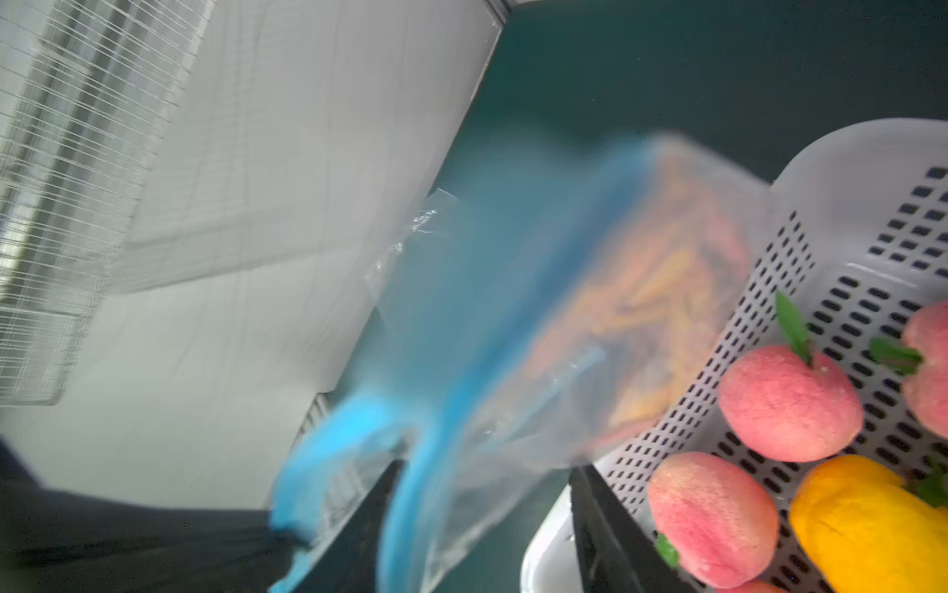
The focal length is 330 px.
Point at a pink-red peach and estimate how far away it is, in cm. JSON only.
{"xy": [712, 509], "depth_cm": 20.1}
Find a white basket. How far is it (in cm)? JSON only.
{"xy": [854, 256], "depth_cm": 22.6}
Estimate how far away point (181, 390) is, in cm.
49.0
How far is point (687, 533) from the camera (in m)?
0.201
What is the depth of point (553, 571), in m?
0.227
